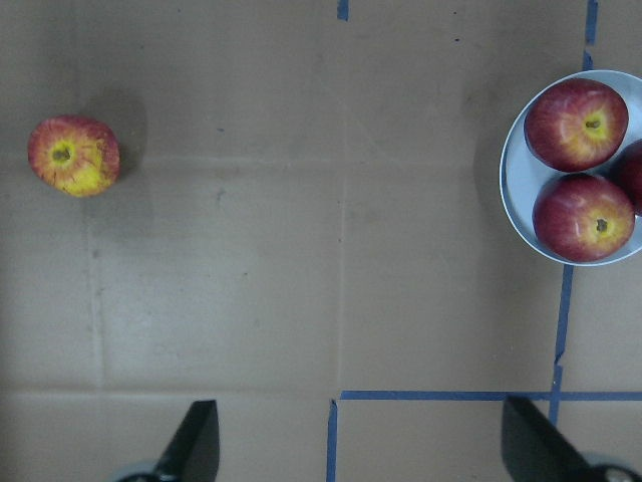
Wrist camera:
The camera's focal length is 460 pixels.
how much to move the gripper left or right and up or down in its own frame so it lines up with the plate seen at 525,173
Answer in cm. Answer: 18.3 centimeters to the right, then 9.7 centimeters up
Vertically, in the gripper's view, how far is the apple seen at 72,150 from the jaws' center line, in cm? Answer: 11.3 centimeters up
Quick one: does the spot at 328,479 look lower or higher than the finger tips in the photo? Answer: lower
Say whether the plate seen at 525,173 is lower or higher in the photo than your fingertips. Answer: higher
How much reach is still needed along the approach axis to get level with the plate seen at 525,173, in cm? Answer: 29.9 centimeters
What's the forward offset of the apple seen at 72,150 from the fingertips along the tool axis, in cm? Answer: 23.9 centimeters
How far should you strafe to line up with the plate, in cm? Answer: 18.3 centimeters to the right
